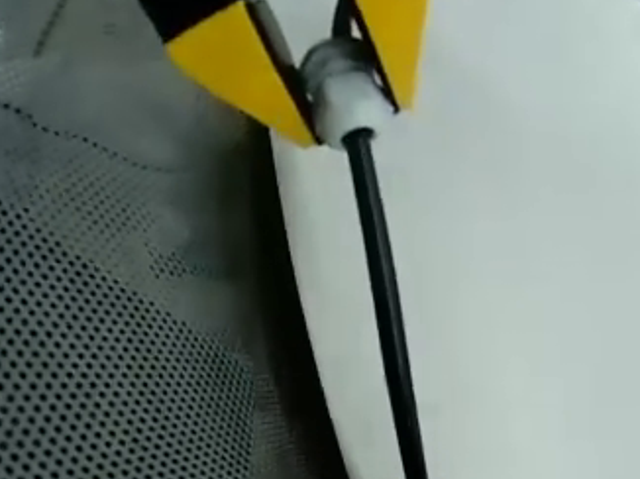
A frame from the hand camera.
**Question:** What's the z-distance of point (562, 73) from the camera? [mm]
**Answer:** Depth: 210 mm.

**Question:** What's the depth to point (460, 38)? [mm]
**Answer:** Depth: 223 mm.

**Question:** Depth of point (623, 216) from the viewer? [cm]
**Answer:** 16.9 cm.

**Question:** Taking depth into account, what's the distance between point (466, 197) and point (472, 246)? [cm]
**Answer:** 2.4 cm

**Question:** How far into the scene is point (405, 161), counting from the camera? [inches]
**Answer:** Its depth is about 7.4 in.

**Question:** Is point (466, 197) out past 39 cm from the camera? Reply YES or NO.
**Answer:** NO.

